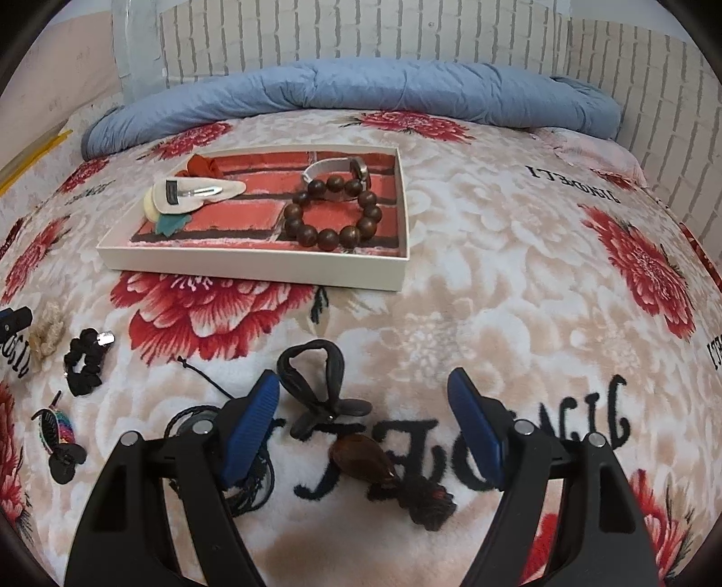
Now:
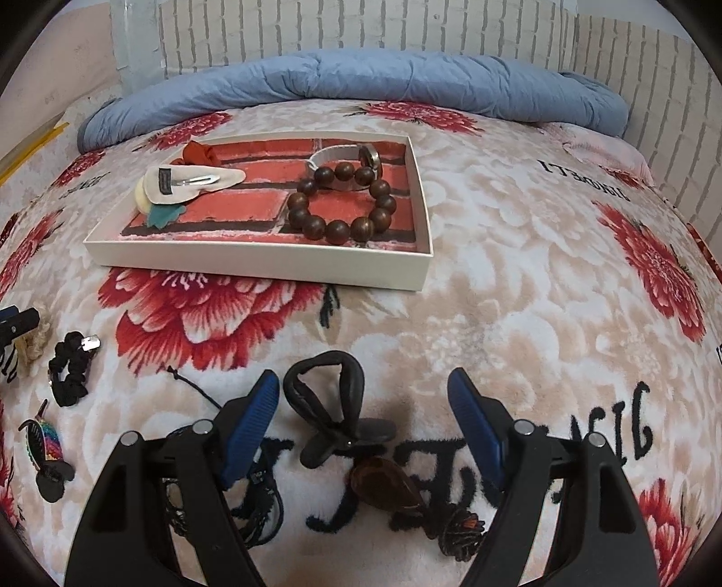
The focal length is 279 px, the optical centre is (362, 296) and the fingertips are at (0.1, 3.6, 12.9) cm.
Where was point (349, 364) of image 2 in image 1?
[330, 349]
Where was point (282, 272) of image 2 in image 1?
[278, 276]
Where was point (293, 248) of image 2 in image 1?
[287, 254]
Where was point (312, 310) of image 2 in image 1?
[304, 308]
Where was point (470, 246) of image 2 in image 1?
[449, 250]
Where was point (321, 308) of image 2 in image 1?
[313, 306]
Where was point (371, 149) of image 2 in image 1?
[360, 162]
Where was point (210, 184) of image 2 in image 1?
[213, 195]
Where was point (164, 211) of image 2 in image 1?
[171, 220]
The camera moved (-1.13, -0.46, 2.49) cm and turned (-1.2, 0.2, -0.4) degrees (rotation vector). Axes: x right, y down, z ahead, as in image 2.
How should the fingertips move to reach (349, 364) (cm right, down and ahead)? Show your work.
In image 1: (330, 349)
Lens distortion: small
Corrected for the turn = (330, 349) rotated by (1.2, -0.2, 0.4) degrees = (329, 343)
Parallax in y = 343 − 364 = -21 px
Pixels from centre = 343 − 296 = 47 px
Depth = (focal length × move down − pixels from centre × move ahead) ÷ parallax = (279 × (-0.46) − 47 × 2.49) ÷ (-21) = (-128.34 − 117.03) ÷ (-21) = -245.37 ÷ (-21) = 11.7 cm
Right of the camera = (x − centre x) × depth ÷ focal length = (349 − 362) × 11.7 ÷ 279 = -0.5 cm
Down from the camera = (y − centre y) × depth ÷ focal length = (364 − 296) × 11.7 ÷ 279 = 2.9 cm
From the fingertips = (right, down, depth) − fingertips = (-0.5, 2.9, 11.7) − (0.1, 3.6, 12.9) = (-0.6, -0.7, -1.2) cm
If I closed now, would that point be between the fingertips? maybe
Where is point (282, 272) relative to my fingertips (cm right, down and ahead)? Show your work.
In image 1: (278, 276)
Lens distortion: small
Corrected for the turn = (278, 276) rotated by (1.2, -0.2, 0.4) degrees = (277, 270)
Parallax in x = 277 − 282 = -5 px, too small to triangulate
Estimated depth ≈ 18.4 cm
Right of the camera = (x − centre x) × depth ÷ focal length = (282 − 362) × 18.4 ÷ 279 = -5.3 cm
Down from the camera = (y − centre y) × depth ÷ focal length = (272 − 296) × 18.4 ÷ 279 = -1.6 cm
From the fingertips = (right, down, depth) − fingertips = (-5.3, -1.6, 18.4) − (0.1, 3.6, 12.9) = (-5.4, -5.2, 5.5) cm
If I closed now, would that point be between the fingertips? no
